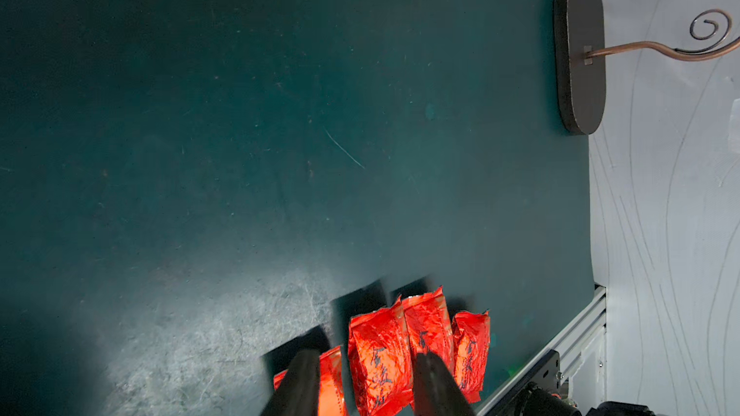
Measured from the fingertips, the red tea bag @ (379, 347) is 184 mm away.
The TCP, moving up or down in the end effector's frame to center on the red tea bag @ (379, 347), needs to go 140 mm down.
